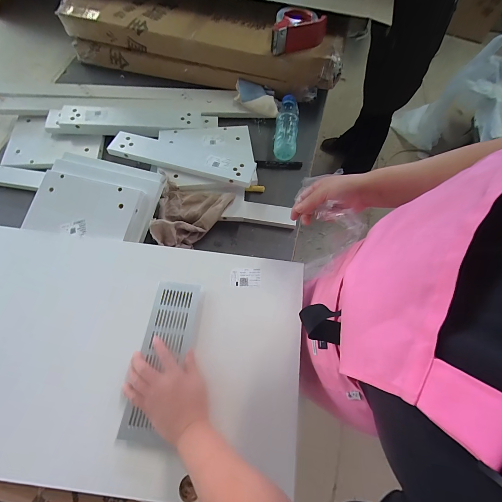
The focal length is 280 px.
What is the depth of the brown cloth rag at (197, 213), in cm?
62.5
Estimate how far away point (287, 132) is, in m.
0.76
